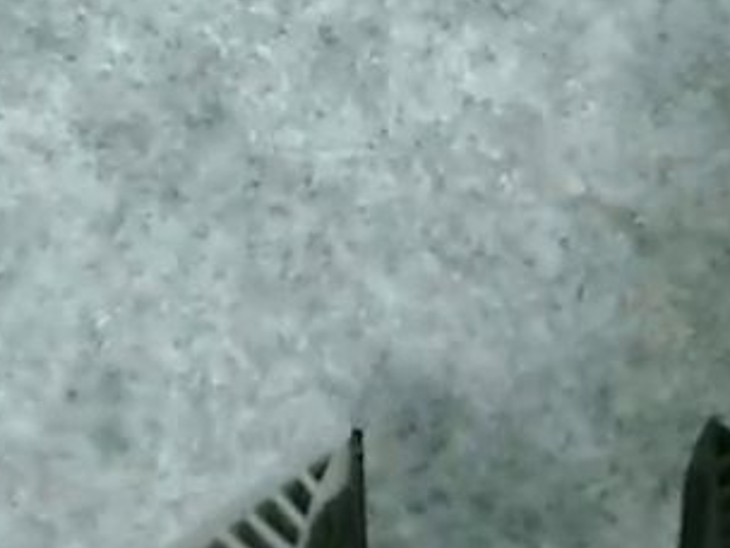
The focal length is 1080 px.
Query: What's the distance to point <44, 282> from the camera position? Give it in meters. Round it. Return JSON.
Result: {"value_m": 0.14}
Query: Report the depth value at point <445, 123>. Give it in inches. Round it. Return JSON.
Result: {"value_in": 6}
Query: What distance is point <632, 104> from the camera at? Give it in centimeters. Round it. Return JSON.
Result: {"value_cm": 15}
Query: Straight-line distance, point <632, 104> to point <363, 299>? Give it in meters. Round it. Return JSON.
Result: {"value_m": 0.05}
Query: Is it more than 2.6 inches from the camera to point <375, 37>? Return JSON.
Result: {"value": true}
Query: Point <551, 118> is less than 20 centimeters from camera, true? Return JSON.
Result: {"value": true}
